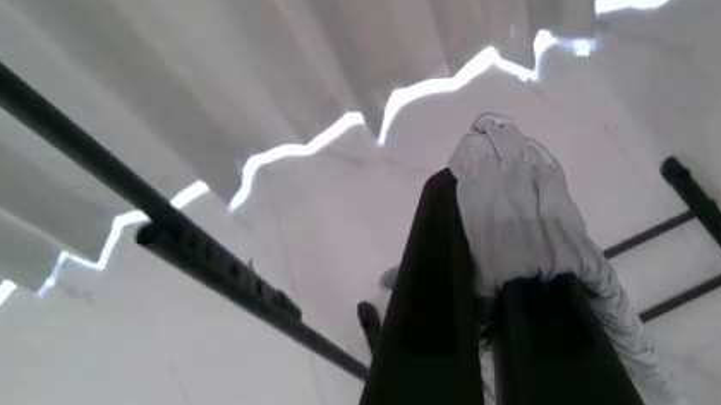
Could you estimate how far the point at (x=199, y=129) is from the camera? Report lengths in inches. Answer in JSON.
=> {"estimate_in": 53.2}
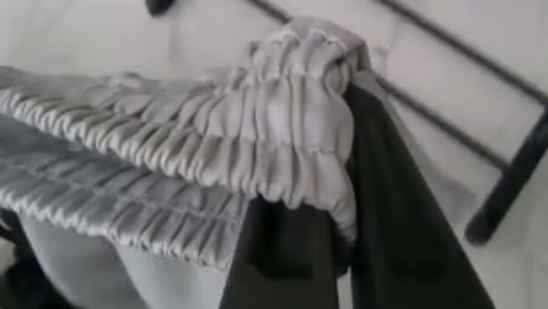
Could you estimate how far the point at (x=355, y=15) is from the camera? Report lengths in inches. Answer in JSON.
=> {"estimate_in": 42.8}
